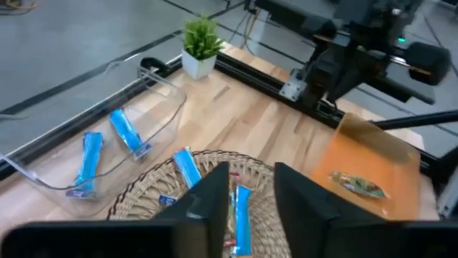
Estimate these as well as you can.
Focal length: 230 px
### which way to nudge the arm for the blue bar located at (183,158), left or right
left

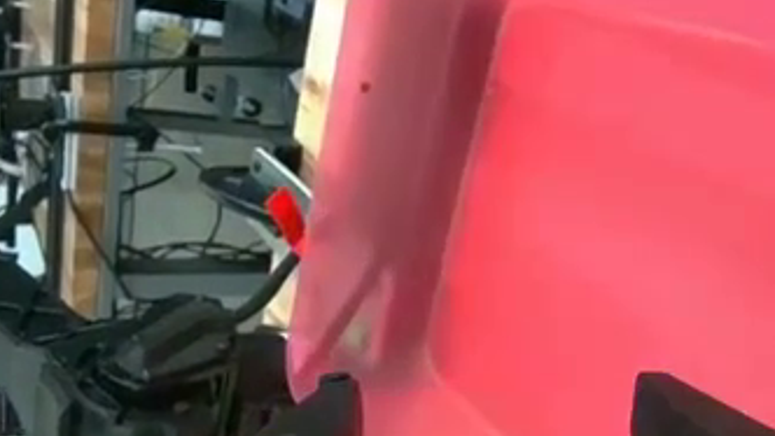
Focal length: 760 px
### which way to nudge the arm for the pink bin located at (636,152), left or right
right

